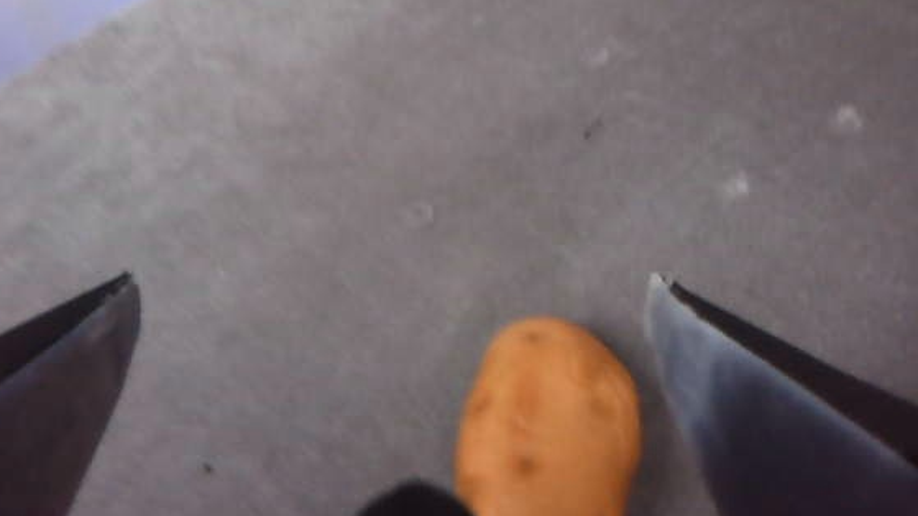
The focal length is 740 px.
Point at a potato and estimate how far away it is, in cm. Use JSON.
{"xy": [550, 433], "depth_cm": 24.7}
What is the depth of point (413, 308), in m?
0.348
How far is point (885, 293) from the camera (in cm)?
31.1
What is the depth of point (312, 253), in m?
0.379
